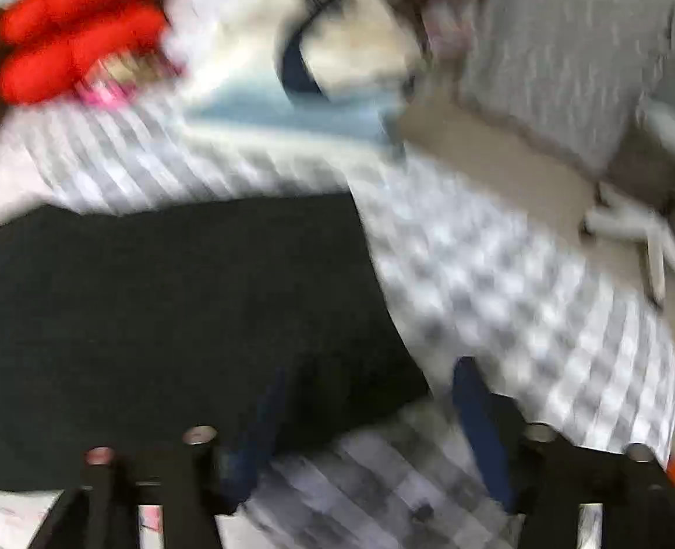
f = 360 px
Operator: Estimate how far from the lens the surface at column 409, row 398 is.
A) 9 centimetres B) 3 centimetres C) 5 centimetres D) 17 centimetres
Robot: D
Operator: For the surface at column 504, row 144 and the surface at column 542, row 491, which is farther from the camera?
A) the surface at column 504, row 144 B) the surface at column 542, row 491
Robot: A
Operator: How much deeper does the surface at column 332, row 34 sit in the image than the surface at column 605, row 288?
A) 7 centimetres B) 24 centimetres C) 13 centimetres
Robot: C
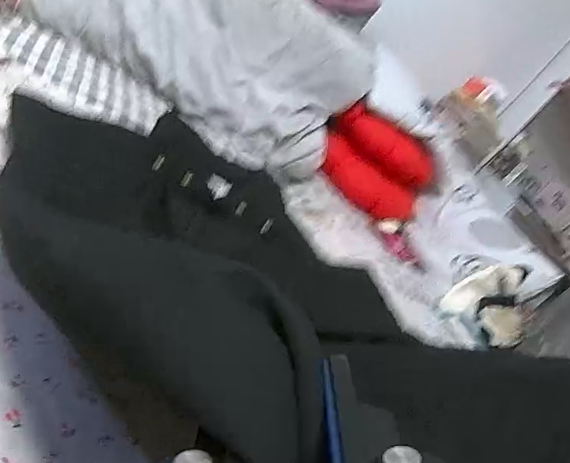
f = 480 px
Operator: Estimate how far from the lens the surface at column 17, row 56 is.
A) 167 centimetres B) 30 centimetres C) 53 centimetres D) 94 centimetres
Robot: C
Operator: For the surface at column 473, row 78 and the surface at column 442, row 323, which is farther from the camera?
A) the surface at column 442, row 323 B) the surface at column 473, row 78
Robot: B
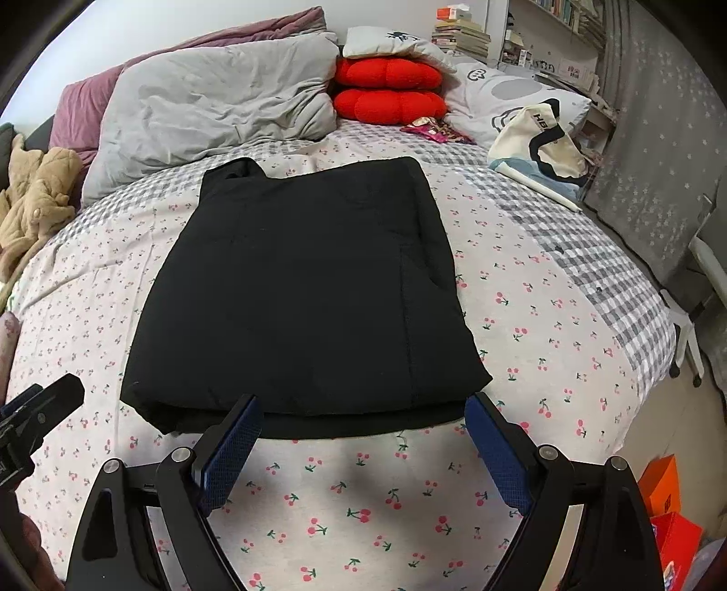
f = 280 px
Operator: Estimate how far from the lens the surface at column 268, row 358 is.
A) 8 centimetres B) 17 centimetres C) 4 centimetres
Robot: B
Operator: For the surface at column 267, row 316 and the surface at column 455, row 104, which is farther from the camera?
A) the surface at column 267, row 316 B) the surface at column 455, row 104
Robot: B
